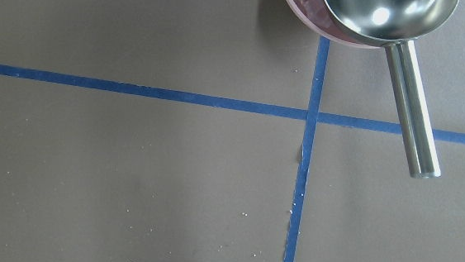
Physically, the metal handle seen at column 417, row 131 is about 0.092 meters in length.
